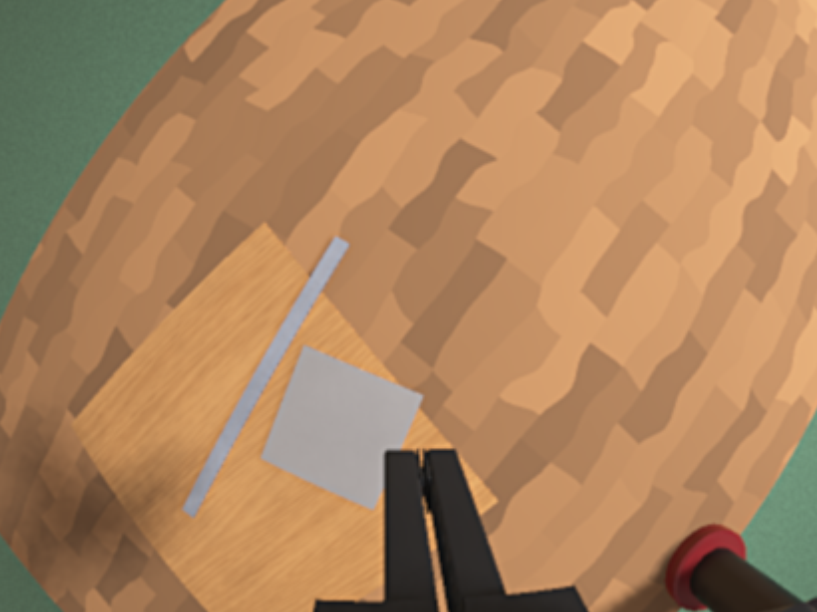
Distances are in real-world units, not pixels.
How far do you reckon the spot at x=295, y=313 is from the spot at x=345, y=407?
Approx. 89 mm
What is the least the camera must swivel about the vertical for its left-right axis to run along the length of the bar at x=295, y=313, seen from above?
Approx. 59 deg
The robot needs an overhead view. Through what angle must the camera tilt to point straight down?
Approx. 6 deg
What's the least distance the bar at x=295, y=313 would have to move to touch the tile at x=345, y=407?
Approx. 12 mm
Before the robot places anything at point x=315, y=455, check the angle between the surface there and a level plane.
Approx. 0 deg
